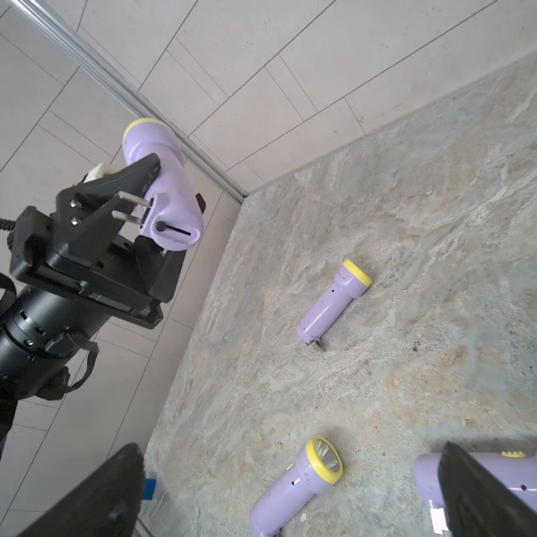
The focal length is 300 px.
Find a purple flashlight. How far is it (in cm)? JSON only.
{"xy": [352, 282], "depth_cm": 40.0}
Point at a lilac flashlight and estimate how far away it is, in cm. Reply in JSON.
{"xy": [313, 472], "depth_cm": 31.5}
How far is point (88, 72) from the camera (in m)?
0.64
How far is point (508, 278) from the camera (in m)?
0.31
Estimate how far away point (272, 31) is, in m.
0.49
